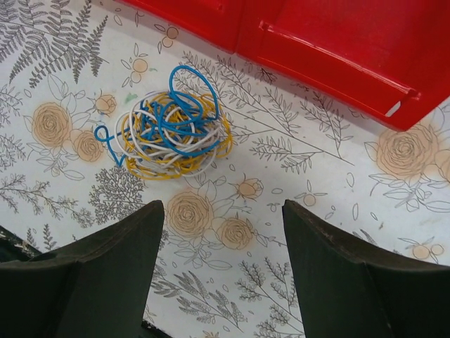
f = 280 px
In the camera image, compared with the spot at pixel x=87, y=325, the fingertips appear higher.
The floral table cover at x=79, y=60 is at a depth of 0.23 metres.
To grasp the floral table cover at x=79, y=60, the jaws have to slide left.
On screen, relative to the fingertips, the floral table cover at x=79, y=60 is higher.
